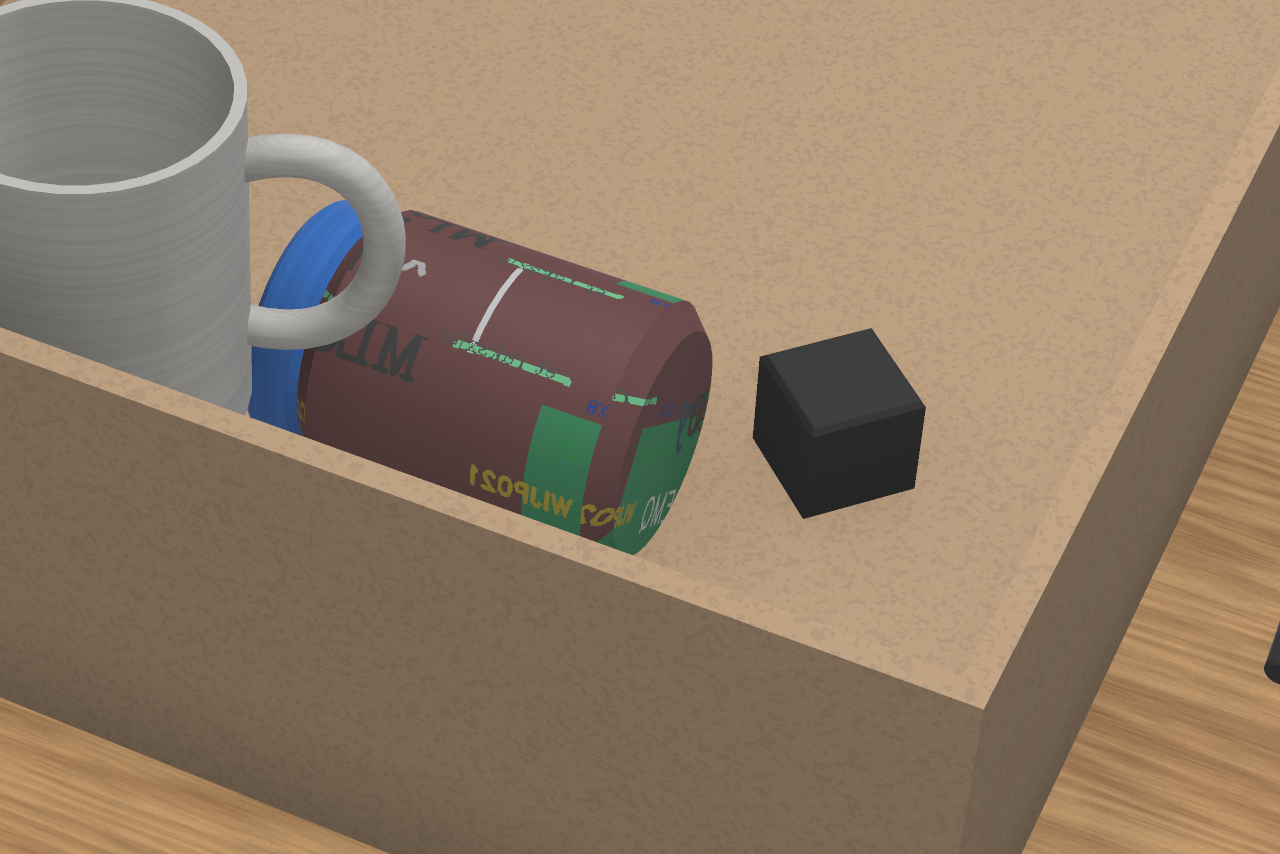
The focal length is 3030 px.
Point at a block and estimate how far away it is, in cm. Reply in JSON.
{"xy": [838, 422], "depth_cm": 76.3}
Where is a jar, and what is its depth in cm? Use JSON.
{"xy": [496, 376], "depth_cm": 72.6}
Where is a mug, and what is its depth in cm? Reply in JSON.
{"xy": [171, 228], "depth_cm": 67.1}
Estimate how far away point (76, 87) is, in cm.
72.2
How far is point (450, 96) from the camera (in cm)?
90.5
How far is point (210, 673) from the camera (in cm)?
68.8
